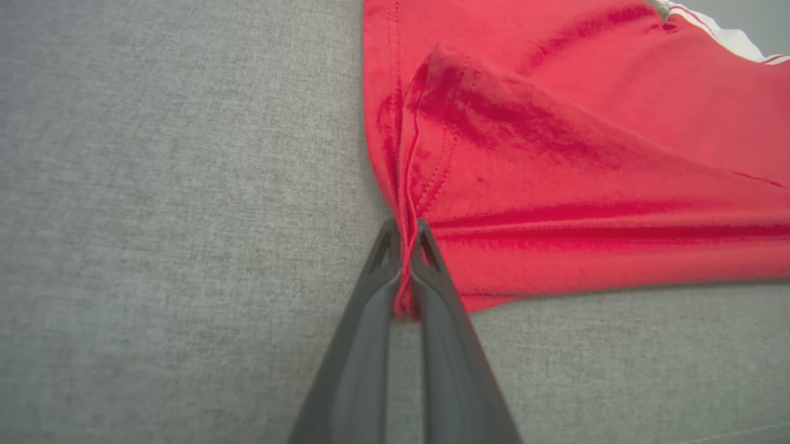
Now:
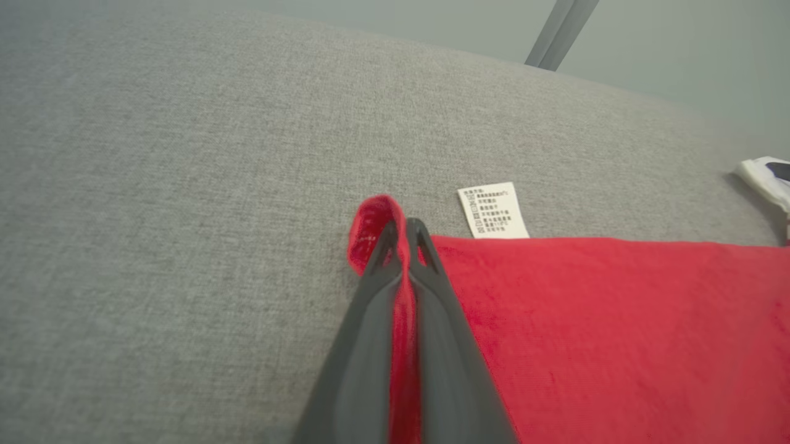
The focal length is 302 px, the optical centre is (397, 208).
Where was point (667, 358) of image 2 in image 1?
[541, 22]
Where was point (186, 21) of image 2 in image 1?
out of view
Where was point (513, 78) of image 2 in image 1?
out of view
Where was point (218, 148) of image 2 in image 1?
out of view
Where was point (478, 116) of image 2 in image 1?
out of view
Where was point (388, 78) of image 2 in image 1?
out of view
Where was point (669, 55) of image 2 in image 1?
out of view
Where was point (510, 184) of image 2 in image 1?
out of view
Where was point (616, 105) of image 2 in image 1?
out of view
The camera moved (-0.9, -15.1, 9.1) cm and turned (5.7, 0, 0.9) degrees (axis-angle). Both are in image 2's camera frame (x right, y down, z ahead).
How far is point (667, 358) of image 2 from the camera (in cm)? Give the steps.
In image 1: (541, 22)
Lens distortion: too large to triangulate
Estimated depth: about 10.3 cm
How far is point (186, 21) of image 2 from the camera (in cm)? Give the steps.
In image 1: out of view, so can't triangulate
Estimated depth: about 20.0 cm
